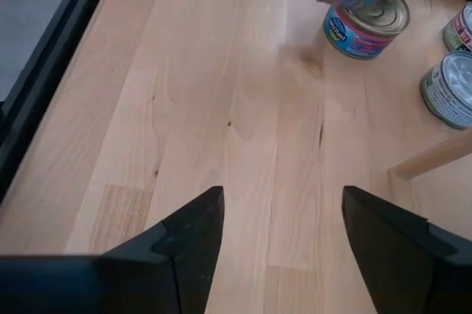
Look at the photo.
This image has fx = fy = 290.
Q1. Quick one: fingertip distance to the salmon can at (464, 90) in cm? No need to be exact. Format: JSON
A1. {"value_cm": 30}

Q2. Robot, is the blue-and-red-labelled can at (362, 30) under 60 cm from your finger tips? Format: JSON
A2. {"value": true}

